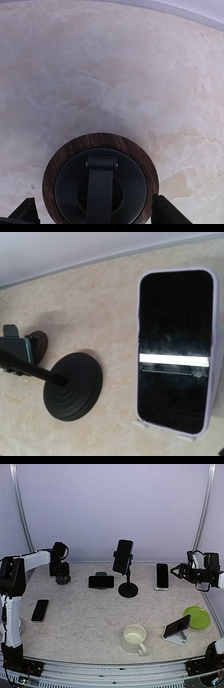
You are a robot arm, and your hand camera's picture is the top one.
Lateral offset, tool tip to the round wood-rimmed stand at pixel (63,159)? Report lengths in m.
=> Left 0.023 m
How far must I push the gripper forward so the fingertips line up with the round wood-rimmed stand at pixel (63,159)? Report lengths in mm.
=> 39 mm
